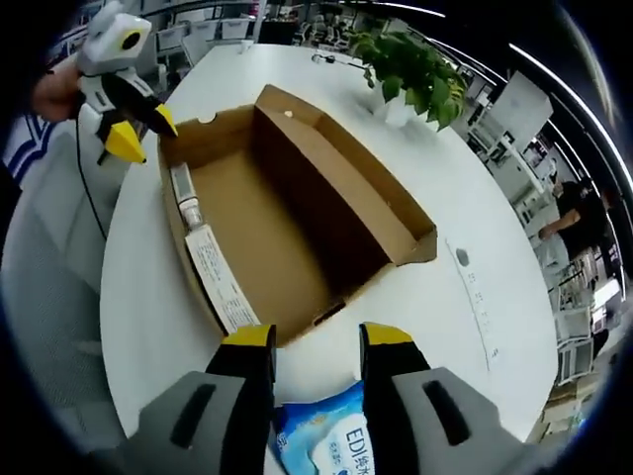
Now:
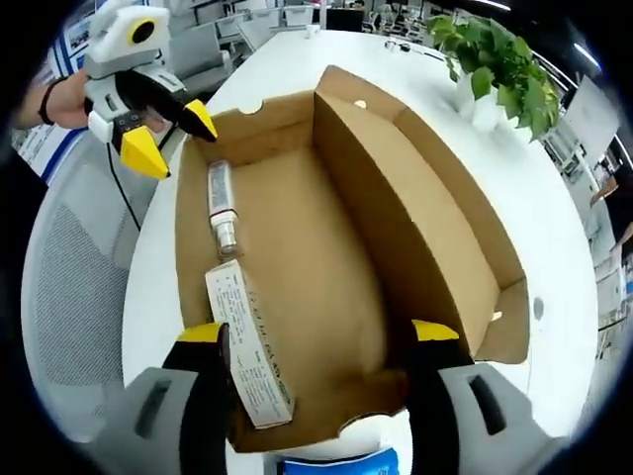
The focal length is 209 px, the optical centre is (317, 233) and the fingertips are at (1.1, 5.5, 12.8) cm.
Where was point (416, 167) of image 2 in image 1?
[335, 159]
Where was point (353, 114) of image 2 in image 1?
[284, 121]
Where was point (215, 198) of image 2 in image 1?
[180, 189]
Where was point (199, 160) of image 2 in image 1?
[163, 160]
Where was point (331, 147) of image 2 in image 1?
[269, 147]
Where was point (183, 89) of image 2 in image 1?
[152, 95]
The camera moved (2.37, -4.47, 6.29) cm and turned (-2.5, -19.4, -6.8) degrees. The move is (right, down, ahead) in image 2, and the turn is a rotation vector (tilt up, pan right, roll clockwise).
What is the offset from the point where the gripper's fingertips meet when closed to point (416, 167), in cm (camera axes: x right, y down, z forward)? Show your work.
Match in image 1: (335, 159)
Lens distortion: too large to triangulate
Depth ≈ 20.0 cm
Right of the camera ≈ 10.7 cm
Down from the camera ≈ -7.1 cm
From the fingertips = (right, down, depth) − fingertips = (10.7, -7.1, 20.0) − (1.1, 5.5, 12.8) = (9.6, -12.6, 7.2) cm
Between the fingers? no
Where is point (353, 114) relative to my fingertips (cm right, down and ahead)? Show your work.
Match in image 1: (284, 121)
Lens distortion: too large to triangulate
Depth ≈ 20.0 cm
Right of the camera ≈ 4.0 cm
Down from the camera ≈ -13.1 cm
From the fingertips = (right, down, depth) − fingertips = (4.0, -13.1, 20.0) − (1.1, 5.5, 12.8) = (2.9, -18.6, 7.2) cm
Between the fingers? no
